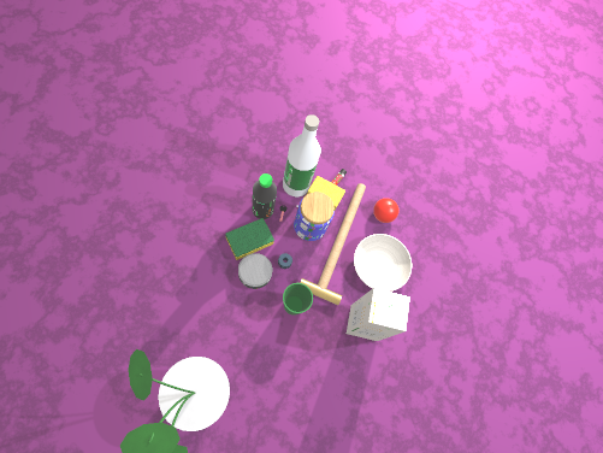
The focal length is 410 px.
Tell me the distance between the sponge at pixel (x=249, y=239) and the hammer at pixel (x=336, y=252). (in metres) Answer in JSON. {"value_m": 0.226}
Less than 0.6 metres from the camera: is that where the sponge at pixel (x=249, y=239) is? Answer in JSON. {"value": false}
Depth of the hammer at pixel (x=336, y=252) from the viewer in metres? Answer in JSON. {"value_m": 1.077}
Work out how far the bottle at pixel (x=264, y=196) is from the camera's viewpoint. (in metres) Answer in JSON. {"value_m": 0.990}
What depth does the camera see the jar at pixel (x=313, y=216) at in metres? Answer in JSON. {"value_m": 0.990}
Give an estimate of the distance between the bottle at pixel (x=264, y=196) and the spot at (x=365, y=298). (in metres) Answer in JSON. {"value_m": 0.333}
